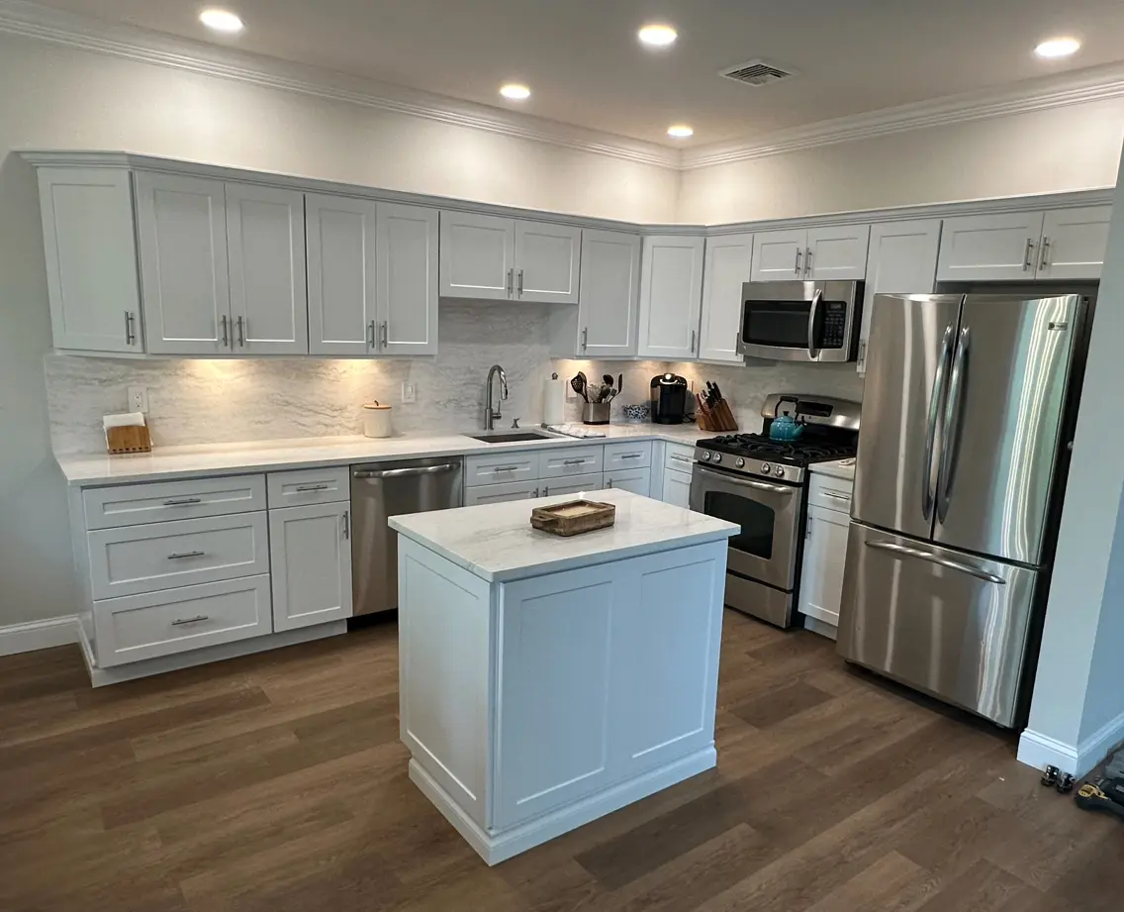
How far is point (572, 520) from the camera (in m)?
2.506
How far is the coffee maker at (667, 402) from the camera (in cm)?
544.1
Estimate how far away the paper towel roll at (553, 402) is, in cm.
503.5
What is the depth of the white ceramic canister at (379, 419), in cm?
430.1
